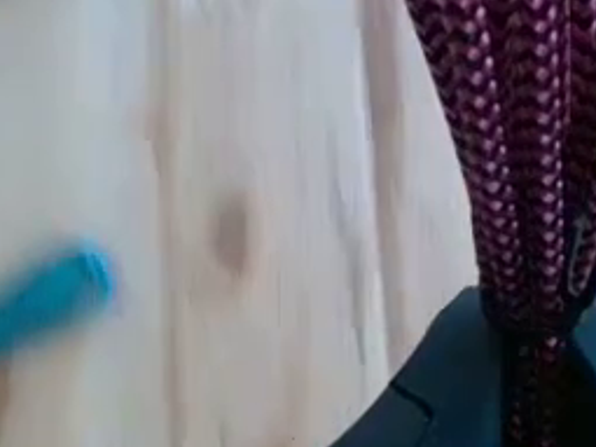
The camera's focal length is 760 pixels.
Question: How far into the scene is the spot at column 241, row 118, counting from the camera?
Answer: 357 mm

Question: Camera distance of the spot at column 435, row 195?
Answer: 329 mm

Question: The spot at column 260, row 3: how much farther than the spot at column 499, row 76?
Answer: 289 mm

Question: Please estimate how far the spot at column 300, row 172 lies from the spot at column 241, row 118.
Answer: 38 mm

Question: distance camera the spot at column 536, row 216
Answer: 82 mm

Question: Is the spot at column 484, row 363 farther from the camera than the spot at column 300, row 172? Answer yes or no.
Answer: No

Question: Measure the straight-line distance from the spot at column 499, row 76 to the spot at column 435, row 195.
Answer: 255 mm

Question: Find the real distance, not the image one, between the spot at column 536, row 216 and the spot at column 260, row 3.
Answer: 306 mm

